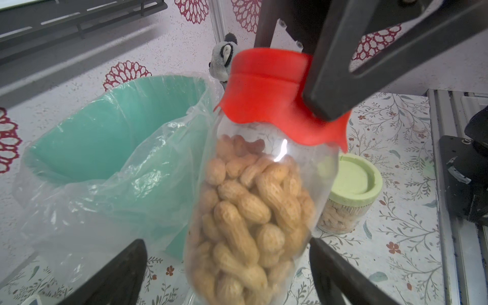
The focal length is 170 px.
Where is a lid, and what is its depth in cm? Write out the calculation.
Position in the image: (358, 183)
Edge pixels: (351, 206), (364, 158)
Size in the image = sqrt((364 - 351)^2 + (206 - 158)^2) = 50 px
Physical size ≈ 7.4 cm
Distance = focal length * physical size / size in the image = 170 * 7.4 / 50 = 25.2 cm
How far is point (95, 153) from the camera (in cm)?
26.6
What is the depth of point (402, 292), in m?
0.254
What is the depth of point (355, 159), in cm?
25.9
